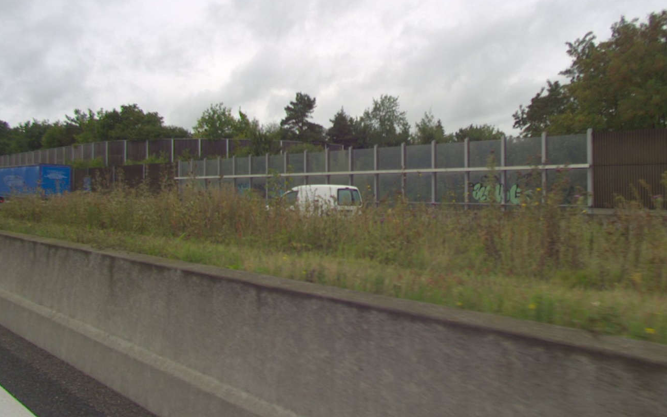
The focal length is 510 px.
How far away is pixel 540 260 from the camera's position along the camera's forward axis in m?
4.12

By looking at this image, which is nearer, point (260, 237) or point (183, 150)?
point (260, 237)

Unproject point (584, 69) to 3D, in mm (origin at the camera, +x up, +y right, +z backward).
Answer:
(9019, 16731, -33119)

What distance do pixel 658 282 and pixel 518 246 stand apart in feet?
3.95

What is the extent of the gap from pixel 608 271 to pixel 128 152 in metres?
81.6

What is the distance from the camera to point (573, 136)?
1227 inches

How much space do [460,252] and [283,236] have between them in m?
2.18

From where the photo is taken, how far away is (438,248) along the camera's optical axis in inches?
195

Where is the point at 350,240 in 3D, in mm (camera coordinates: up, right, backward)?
(-328, 178, -5458)

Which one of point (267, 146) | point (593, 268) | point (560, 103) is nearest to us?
point (593, 268)

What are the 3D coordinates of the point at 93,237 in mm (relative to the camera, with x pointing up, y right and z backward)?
(-385, -3423, -7508)

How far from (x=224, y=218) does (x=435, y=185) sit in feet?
68.9

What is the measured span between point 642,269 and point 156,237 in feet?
19.8

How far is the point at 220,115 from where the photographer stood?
7690 centimetres

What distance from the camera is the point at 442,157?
2713 centimetres

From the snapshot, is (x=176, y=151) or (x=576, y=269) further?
(x=176, y=151)

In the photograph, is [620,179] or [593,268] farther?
[620,179]

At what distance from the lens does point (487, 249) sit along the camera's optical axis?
4305mm

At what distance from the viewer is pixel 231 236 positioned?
666cm

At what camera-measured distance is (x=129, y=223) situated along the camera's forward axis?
8528mm

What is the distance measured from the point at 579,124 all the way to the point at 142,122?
221 feet

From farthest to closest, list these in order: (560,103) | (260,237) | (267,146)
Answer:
(267,146) → (560,103) → (260,237)

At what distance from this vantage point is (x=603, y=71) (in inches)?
1185
